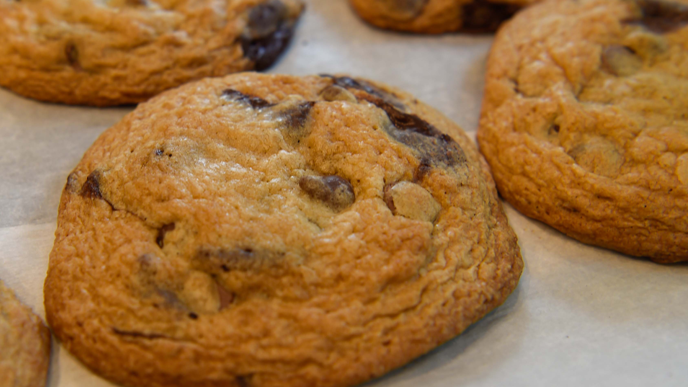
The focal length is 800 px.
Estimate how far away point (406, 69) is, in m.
0.208
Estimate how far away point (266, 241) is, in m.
0.143
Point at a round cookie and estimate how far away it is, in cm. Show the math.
Location: (273, 238)
Edges: (48, 270), (503, 214)
Span in pixels = √((503 − 48)² + (270 − 214)²) = 458 px
Actual span ≈ 8.4 cm
Depth = focal length × actual span ÷ span in pixels = 800 × 8.4 ÷ 458 = 14.7 cm
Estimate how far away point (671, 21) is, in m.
0.192
